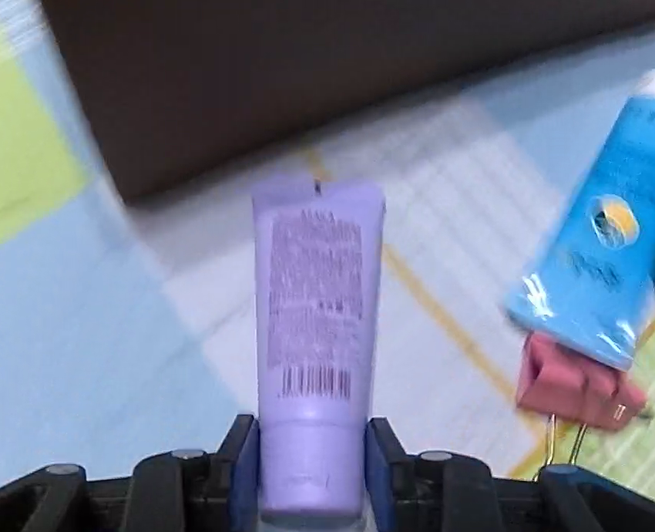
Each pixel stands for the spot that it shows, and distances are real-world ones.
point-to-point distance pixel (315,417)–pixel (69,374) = 8 centimetres
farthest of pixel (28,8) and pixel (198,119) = Pixel (28,8)
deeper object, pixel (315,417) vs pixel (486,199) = Pixel (486,199)
